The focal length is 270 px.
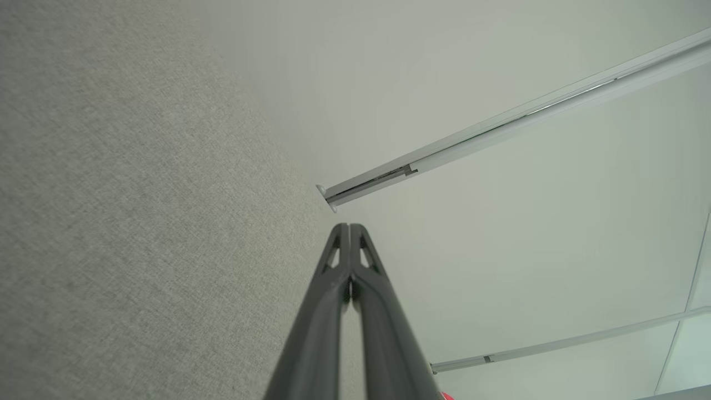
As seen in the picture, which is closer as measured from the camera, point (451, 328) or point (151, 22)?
point (151, 22)

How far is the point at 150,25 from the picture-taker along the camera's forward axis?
23.0cm

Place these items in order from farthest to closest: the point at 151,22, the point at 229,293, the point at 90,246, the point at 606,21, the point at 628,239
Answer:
the point at 628,239
the point at 606,21
the point at 151,22
the point at 229,293
the point at 90,246

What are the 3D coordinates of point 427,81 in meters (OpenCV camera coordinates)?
(0.168, -0.309, 0.643)

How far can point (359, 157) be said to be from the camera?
2.469ft

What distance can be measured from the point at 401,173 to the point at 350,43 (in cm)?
35.2

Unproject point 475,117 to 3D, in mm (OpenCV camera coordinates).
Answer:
(299, -239, 686)

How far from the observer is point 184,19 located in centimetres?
28.4

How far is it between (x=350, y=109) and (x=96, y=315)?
0.647 m

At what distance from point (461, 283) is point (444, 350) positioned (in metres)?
0.427

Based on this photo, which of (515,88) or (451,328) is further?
(451,328)

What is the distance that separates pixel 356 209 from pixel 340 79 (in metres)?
0.372

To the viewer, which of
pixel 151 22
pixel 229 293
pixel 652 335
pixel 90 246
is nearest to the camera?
pixel 90 246

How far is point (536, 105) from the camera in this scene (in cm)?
66.2

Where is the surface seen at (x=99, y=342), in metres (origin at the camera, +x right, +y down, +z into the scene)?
(-0.123, 0.063, 0.121)

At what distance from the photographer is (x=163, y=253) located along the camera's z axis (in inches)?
6.44

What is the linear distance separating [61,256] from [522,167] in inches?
34.66

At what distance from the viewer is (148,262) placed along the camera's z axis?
15.4 centimetres

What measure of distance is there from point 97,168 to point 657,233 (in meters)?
1.328

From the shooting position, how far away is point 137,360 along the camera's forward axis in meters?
0.132

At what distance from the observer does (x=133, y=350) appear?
13.2 centimetres

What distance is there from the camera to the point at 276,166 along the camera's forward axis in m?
0.337

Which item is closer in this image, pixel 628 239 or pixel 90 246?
pixel 90 246
